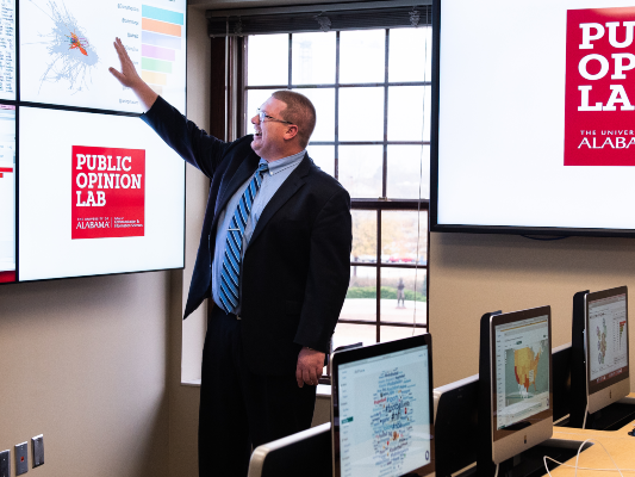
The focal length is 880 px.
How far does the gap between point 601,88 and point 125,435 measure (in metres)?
2.45

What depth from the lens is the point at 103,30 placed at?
129 inches

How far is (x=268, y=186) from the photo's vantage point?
9.77 ft

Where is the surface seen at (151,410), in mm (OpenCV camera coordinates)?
(-757, 787, 4020)

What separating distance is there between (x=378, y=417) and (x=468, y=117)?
2.02 m

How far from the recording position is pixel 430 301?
3.76 metres

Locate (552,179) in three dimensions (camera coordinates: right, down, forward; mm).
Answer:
(929, -233, 3461)

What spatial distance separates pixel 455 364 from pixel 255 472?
226 centimetres

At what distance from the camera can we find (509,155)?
350 centimetres

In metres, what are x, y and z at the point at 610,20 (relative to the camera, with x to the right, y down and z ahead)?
(1.14, -0.84, 3.39)

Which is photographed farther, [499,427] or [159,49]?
[159,49]

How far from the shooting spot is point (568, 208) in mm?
3451

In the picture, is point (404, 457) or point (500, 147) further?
point (500, 147)

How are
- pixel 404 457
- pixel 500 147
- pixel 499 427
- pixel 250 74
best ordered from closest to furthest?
pixel 404 457
pixel 499 427
pixel 500 147
pixel 250 74

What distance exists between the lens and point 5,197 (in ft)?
9.59

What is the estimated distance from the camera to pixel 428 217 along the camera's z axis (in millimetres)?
3763

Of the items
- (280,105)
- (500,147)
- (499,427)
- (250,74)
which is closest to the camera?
(499,427)

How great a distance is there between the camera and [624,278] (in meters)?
3.48

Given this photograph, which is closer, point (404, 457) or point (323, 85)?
point (404, 457)

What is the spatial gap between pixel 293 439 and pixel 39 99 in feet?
6.03

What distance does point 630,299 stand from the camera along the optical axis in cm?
349

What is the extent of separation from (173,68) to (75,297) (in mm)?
1009

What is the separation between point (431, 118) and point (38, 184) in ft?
5.06
